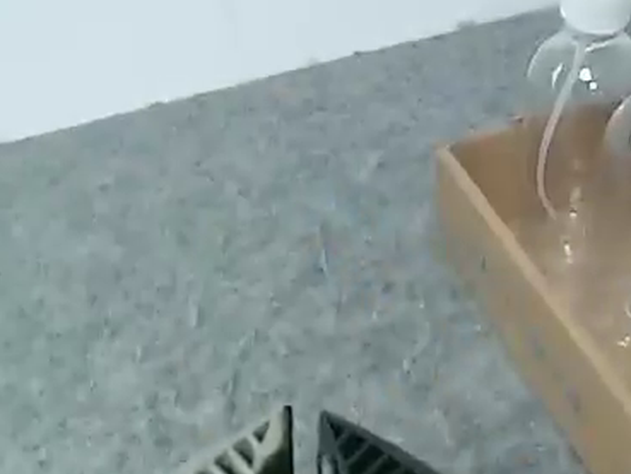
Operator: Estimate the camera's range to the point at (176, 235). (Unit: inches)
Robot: 17.1 inches
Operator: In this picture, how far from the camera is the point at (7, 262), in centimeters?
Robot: 43.7 centimeters
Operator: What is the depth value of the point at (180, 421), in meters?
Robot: 0.331 meters
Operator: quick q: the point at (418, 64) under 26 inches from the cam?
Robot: Yes
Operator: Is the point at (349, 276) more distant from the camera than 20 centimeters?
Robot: Yes
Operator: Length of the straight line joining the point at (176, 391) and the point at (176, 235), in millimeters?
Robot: 113 millimeters
